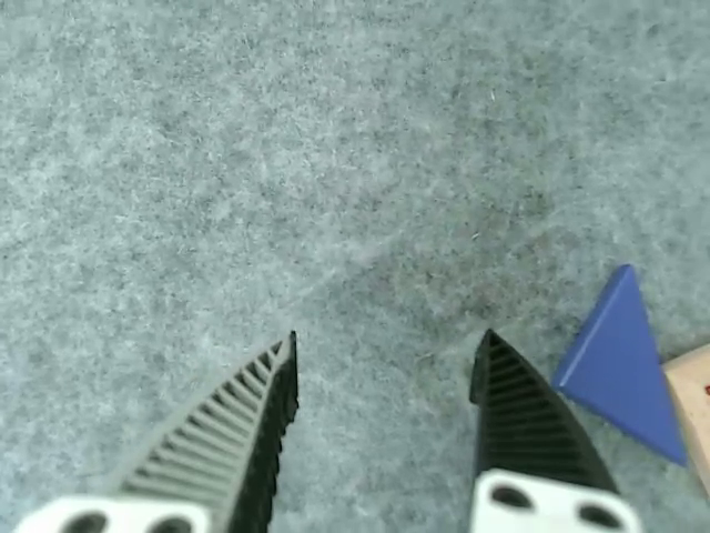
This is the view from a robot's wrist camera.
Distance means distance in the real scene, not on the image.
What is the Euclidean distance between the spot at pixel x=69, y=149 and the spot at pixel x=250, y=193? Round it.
About 5 centimeters.
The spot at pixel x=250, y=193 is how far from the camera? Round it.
The camera is 15 centimeters from the spot at pixel x=250, y=193.
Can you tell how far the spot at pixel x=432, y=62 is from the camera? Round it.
The spot at pixel x=432, y=62 sits about 15 centimeters away.
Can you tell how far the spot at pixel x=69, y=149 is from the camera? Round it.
The depth is 15 centimeters.
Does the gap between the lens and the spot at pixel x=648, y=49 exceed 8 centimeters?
Yes.
